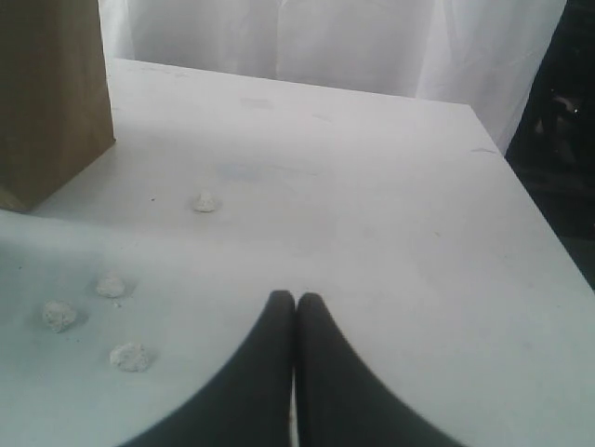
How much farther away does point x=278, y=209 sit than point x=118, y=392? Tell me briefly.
That's about 6.6 inches.
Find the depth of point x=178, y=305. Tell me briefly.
It's 12.9 inches away.
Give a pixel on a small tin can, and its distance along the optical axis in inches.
I can't spot any small tin can.
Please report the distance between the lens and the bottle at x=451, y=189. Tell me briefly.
I can't tell, because I don't see any bottle.
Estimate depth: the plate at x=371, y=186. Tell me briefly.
I'd need a view that shows the plate, and this one doesn't.
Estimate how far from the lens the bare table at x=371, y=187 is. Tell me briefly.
The camera is 19.3 inches from the bare table at x=371, y=187.
